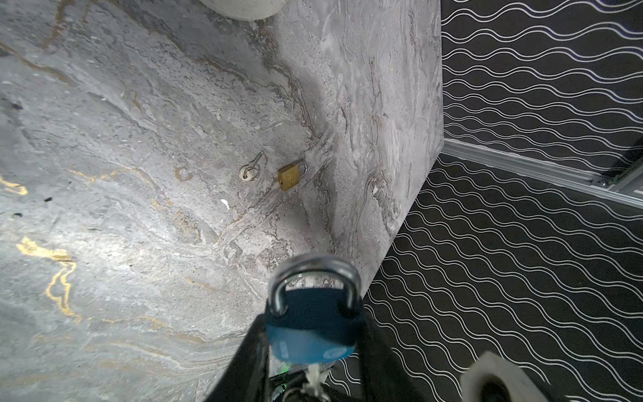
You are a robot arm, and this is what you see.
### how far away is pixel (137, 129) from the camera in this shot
About 15.6 cm

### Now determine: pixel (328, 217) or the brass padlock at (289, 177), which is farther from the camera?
Pixel (328, 217)

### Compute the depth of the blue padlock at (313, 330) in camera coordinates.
About 7.8 cm

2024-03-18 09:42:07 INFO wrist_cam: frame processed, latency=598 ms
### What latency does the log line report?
598 ms

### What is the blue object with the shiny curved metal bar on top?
A padlock

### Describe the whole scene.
A gripper at the bottom of the view holds a blue padlock with a silver shackle above a grey marble-patterned surface with gold veins. A small brass-coloured padlock and a key on a ring lie on the surface. To the right is a dark area covered in wavy white lines, and part of a pale round object shows at the top edge.

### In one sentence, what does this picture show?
It shows a gripper holding a padlock over a grey marble-look surface where another small padlock and a key are lying.

